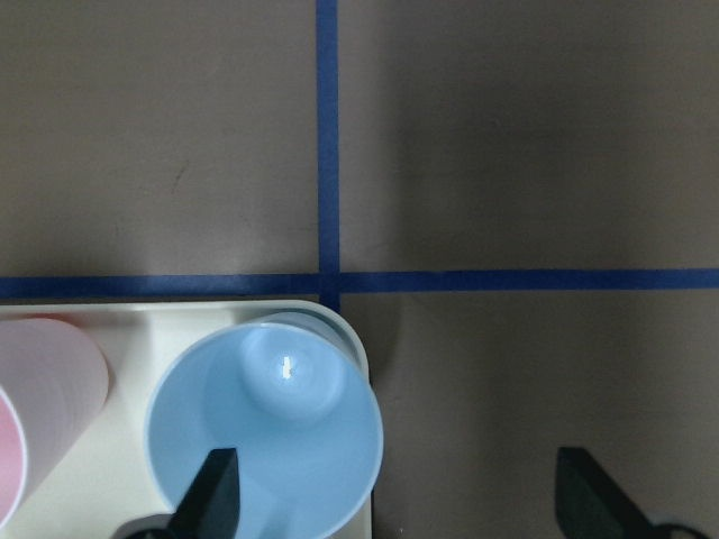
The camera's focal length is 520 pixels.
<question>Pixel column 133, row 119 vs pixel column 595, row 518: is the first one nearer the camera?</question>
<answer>nope</answer>
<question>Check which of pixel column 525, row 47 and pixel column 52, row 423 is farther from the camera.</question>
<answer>Looks like pixel column 525, row 47.</answer>
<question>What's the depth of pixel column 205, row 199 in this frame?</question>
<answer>24.5 cm.</answer>
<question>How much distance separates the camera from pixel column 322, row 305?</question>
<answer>Its depth is about 24.0 cm.</answer>
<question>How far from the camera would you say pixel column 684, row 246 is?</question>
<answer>It's 25.3 cm away.</answer>
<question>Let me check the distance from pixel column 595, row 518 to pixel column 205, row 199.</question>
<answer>About 20.1 cm apart.</answer>
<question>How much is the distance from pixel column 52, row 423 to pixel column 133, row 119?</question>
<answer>My estimate is 13.6 cm.</answer>
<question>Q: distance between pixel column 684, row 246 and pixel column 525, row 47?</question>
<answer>12.3 cm or so.</answer>
